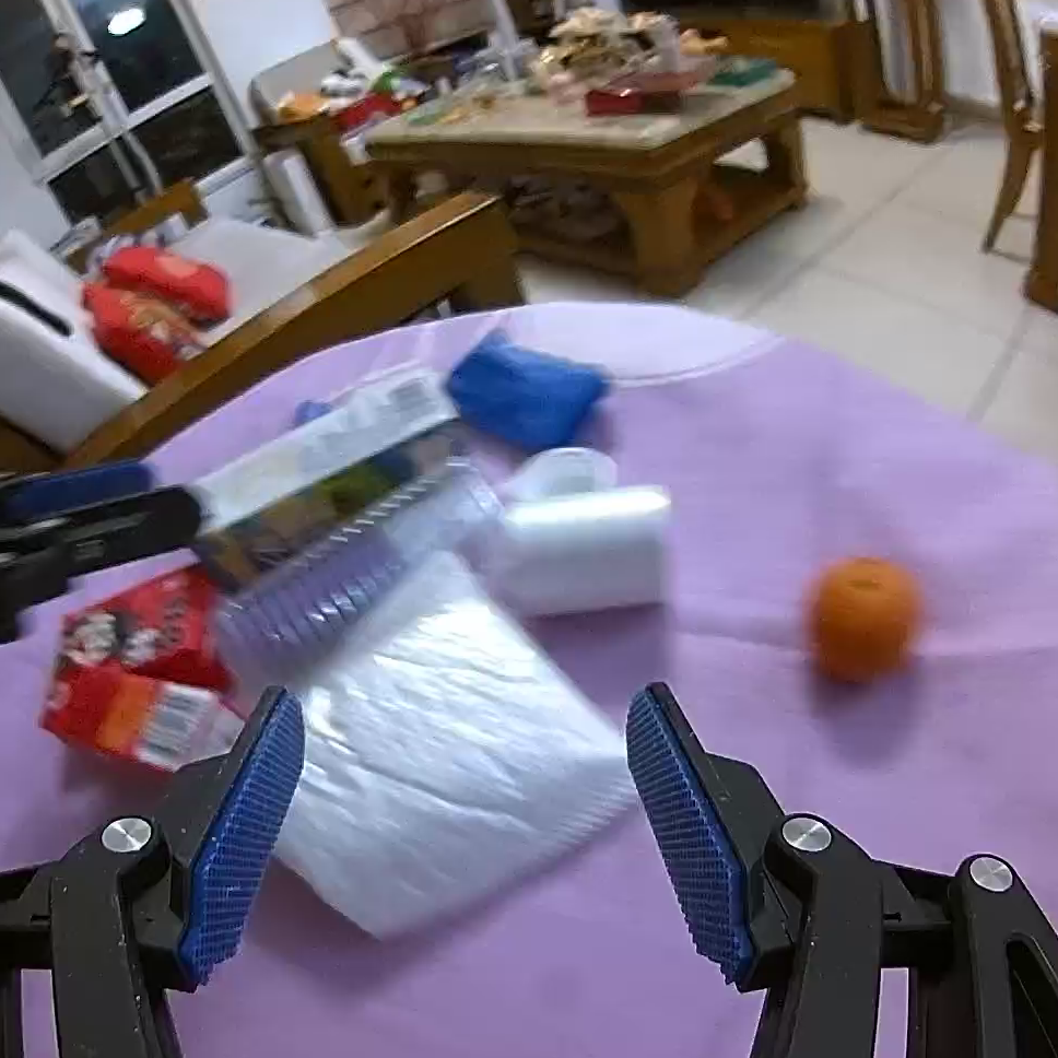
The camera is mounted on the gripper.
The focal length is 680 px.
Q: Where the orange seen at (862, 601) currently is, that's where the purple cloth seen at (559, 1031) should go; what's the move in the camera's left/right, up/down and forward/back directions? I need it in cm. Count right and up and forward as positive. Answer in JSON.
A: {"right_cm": 9.6, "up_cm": 11.9, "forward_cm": 2.9}
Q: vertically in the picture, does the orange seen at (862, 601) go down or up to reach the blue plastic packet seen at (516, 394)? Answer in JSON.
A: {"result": "up"}
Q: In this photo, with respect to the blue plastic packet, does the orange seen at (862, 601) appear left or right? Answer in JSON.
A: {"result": "right"}
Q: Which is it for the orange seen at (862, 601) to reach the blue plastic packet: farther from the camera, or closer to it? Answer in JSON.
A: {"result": "farther"}
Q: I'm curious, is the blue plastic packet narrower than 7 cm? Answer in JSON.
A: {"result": true}
